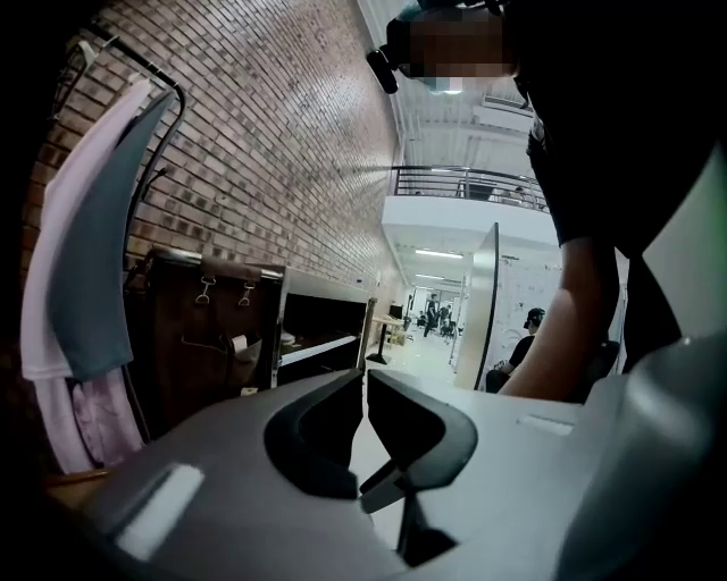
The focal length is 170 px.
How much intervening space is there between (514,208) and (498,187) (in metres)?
0.634

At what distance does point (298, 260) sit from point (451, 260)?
431.6 cm

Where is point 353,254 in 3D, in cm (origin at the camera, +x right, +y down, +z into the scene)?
(-11.5, -42.9, 213.3)

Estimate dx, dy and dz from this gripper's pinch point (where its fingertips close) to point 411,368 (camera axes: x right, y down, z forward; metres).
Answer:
(0.883, 1.404, 2.800)

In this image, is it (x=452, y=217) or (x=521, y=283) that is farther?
(x=452, y=217)

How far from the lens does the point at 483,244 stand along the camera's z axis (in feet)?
5.105

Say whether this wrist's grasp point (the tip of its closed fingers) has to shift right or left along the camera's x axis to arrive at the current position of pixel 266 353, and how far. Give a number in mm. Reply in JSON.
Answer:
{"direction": "left", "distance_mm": 295}

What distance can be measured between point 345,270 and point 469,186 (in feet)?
10.052

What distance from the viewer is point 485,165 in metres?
3.621

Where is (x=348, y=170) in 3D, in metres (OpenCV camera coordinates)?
(-0.157, -1.261, 1.618)

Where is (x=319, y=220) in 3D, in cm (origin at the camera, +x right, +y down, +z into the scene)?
(-35.7, -56.5, 134.5)

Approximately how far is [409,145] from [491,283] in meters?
4.582

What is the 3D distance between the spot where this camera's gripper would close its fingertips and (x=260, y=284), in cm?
43.1

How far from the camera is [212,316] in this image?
0.315 metres

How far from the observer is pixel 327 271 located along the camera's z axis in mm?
1608

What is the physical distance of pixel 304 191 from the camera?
110.6cm

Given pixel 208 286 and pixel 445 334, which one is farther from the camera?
pixel 445 334

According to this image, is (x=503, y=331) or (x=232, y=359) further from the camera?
(x=503, y=331)

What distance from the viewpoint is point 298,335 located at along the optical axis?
840mm

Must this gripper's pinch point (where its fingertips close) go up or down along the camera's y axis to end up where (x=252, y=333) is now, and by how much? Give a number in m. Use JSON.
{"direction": "down", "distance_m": 0.070}

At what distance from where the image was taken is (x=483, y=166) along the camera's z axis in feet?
12.051

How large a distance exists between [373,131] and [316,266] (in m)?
2.314

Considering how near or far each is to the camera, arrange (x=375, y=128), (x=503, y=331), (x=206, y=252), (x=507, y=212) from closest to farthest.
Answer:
(x=206, y=252)
(x=503, y=331)
(x=375, y=128)
(x=507, y=212)

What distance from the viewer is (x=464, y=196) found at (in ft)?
9.258

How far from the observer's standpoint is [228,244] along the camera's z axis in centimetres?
68.2

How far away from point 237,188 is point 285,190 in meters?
0.340

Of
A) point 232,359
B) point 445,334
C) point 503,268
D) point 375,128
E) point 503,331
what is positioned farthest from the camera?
point 445,334
